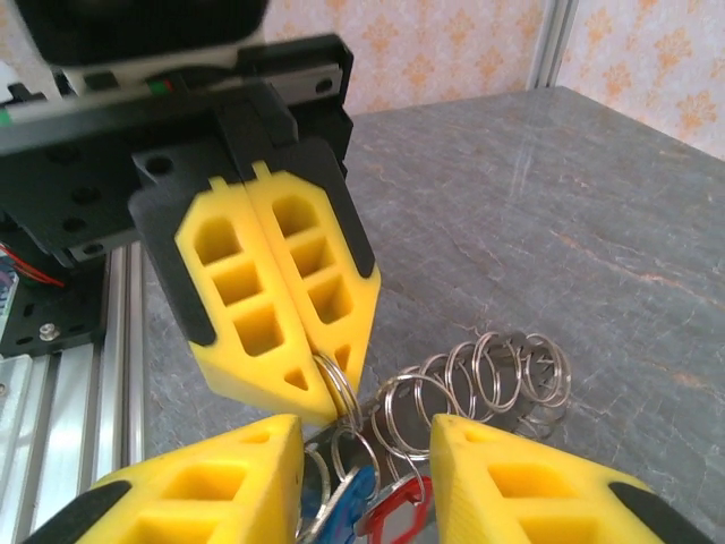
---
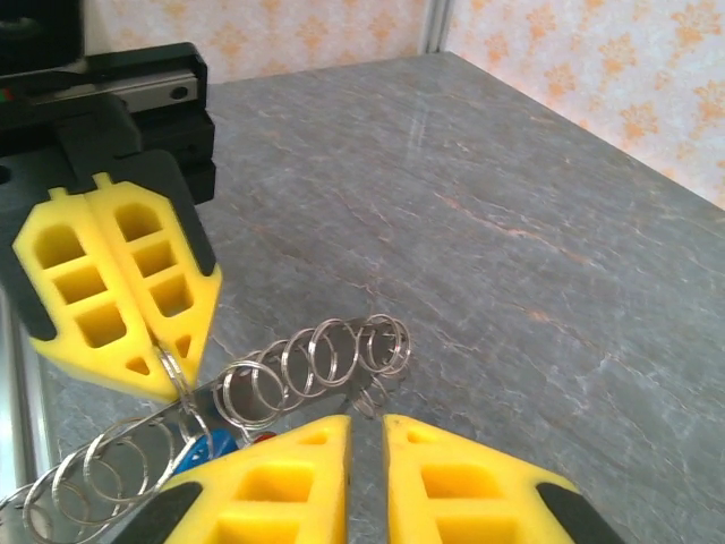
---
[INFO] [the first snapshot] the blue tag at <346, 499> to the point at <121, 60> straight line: 10.9 cm.
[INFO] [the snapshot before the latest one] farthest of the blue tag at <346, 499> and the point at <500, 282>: The point at <500, 282>.
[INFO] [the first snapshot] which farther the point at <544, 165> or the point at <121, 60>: The point at <544, 165>.
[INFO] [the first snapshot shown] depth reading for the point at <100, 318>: 34.7 cm.
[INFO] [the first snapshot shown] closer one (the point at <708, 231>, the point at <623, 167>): The point at <708, 231>.
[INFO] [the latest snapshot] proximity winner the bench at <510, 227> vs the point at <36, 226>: The point at <36, 226>.
